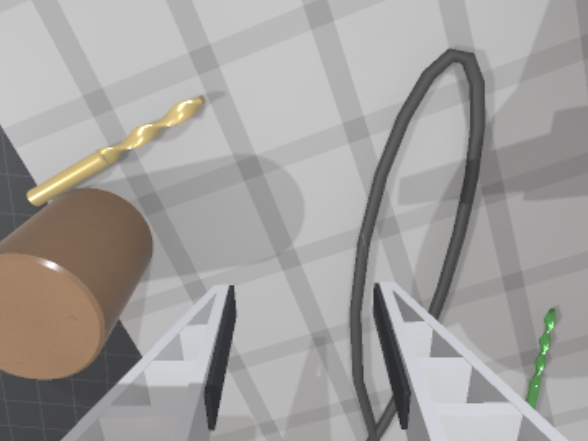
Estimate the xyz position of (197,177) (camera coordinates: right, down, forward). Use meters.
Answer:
(-0.030, -0.013, 0.141)

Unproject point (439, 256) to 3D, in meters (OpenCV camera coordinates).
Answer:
(0.047, 0.012, 0.153)

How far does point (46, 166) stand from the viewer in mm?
139

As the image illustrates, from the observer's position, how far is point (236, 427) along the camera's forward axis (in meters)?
0.18

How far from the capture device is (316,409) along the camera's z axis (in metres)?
0.18

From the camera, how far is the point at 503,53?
0.416 ft

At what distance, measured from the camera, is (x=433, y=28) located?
0.407 feet

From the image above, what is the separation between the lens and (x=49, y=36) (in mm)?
124

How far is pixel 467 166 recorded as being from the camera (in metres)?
0.14

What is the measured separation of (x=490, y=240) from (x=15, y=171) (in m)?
0.15

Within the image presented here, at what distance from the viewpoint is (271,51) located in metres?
0.13

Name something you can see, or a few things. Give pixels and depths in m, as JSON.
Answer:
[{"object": "cylinder", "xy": [54, 286], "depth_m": 0.106}]
